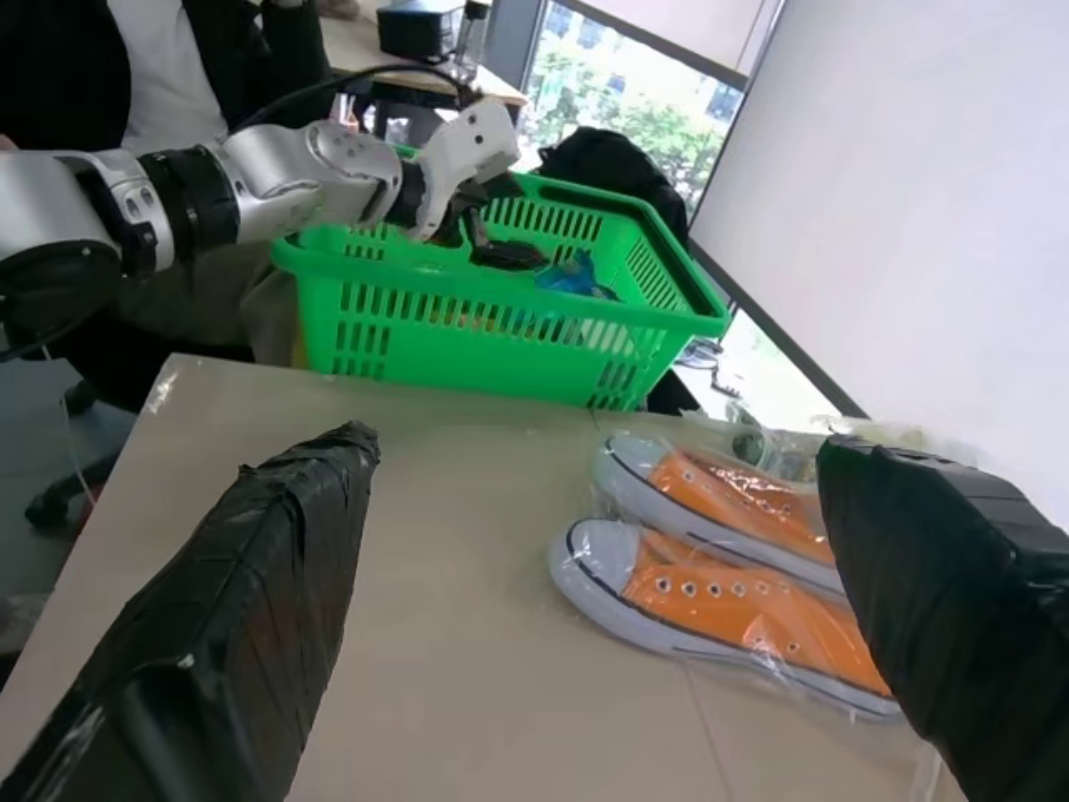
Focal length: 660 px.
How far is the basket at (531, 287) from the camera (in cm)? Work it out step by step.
Actual size ≈ 38.0 cm
Edge pixels: (272, 254), (728, 313)
Size in the image = √((728 - 272)² + (313 - 254)²) = 460 px
Distance from the camera = focal length × actual size / size in the image = 660 × 38.0 / 460 = 54.5 cm
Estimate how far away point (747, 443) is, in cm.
56.0
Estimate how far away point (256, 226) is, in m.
0.37
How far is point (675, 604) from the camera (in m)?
0.41
